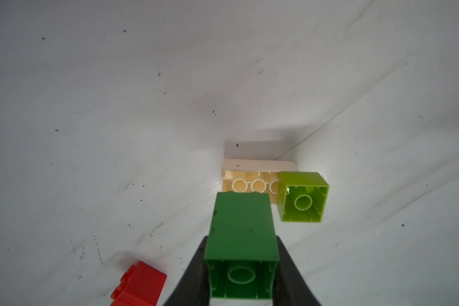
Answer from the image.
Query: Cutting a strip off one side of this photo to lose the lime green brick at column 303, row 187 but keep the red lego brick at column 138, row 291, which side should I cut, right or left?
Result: right
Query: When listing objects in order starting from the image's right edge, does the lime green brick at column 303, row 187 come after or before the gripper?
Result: before
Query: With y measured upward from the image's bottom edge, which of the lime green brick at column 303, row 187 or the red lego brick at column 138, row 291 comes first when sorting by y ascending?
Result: the red lego brick
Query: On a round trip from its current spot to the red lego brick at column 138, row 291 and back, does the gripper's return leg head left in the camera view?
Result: no
